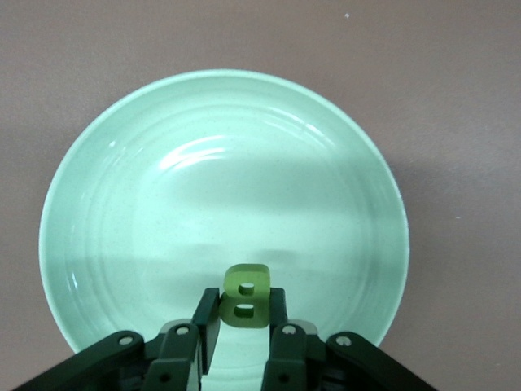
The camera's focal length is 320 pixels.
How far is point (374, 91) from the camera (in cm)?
18.7
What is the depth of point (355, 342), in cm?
10.8
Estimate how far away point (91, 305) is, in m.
0.182
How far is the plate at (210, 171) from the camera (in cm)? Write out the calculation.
Real size ≈ 18.9 cm
Opposite edges: (42, 213), (402, 204)
Size in the image = sqrt((402 - 42)^2 + (213 - 204)^2) = 360 px
Depth = focal length * real size / size in the image = 320 * 18.9 / 360 = 16.8 cm
